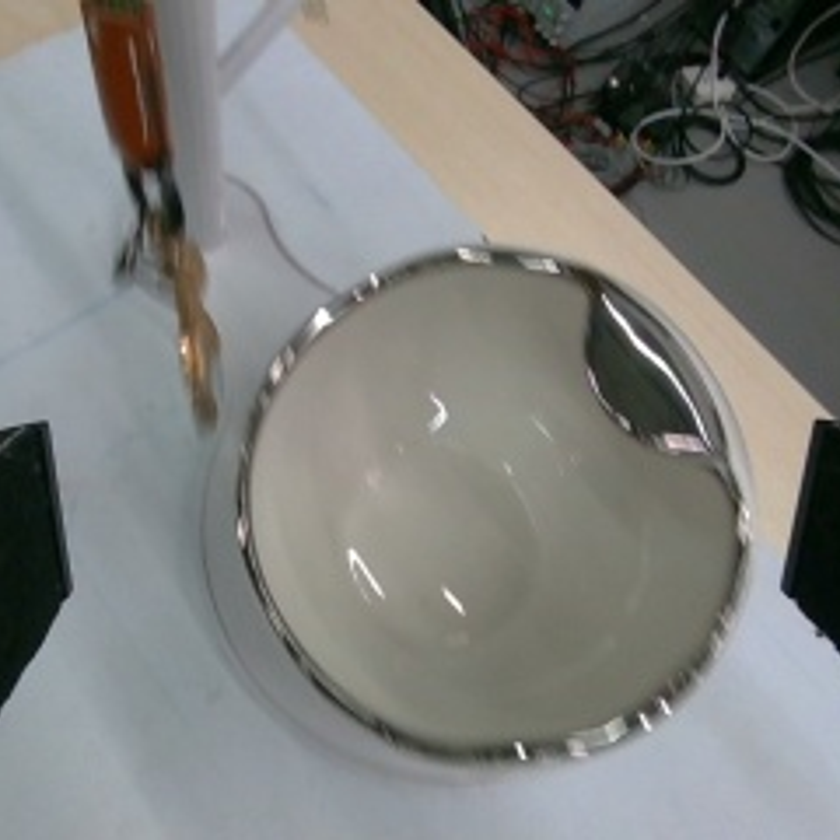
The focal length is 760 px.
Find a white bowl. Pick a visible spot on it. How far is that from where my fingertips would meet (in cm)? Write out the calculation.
Where the fingertips would meet: pixel (402, 463), depth ≈ 11.2 cm
White bowl: pixel (481, 505), depth ≈ 25.9 cm
Forward = object depth − fingertip depth = 25.9 − 11.2 = 14.7 cm
Right of the fingertips ≈ 3.8 cm
Down from the fingertips ≈ 2.3 cm
Total distance = √(forward² + right² + down²) = √(14.7² + 3.8² + 2.3²) = 15.4 cm
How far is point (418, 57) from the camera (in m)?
0.38
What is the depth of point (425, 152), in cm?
35.5
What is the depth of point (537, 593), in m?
0.23
